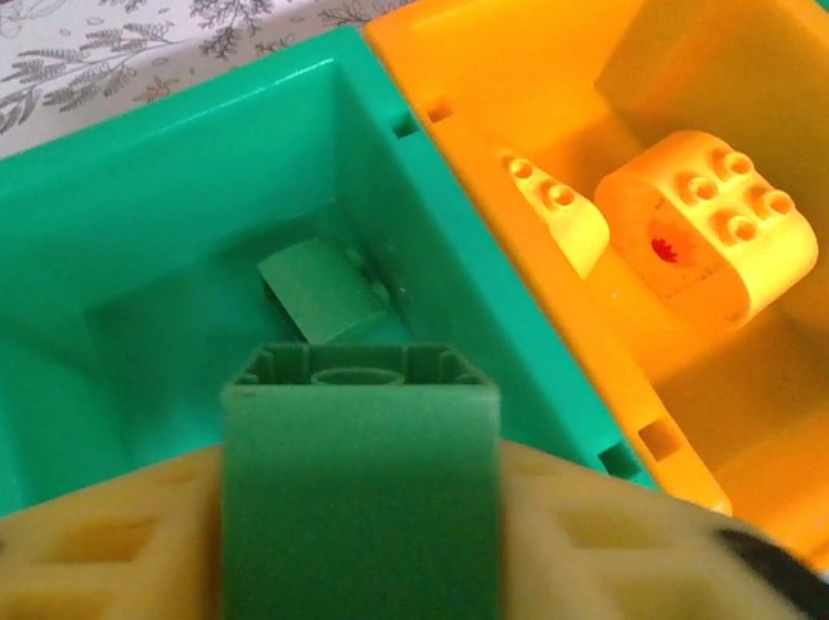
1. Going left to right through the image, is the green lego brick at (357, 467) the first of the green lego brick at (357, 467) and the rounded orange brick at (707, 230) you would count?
yes
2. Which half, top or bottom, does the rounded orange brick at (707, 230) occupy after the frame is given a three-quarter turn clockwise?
top
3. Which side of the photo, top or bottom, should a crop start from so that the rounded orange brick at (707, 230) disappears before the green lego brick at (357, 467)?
top
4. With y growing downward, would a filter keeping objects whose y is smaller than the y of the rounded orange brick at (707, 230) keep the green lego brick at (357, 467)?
no
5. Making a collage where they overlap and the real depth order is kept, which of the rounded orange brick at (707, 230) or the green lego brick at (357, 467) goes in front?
the green lego brick
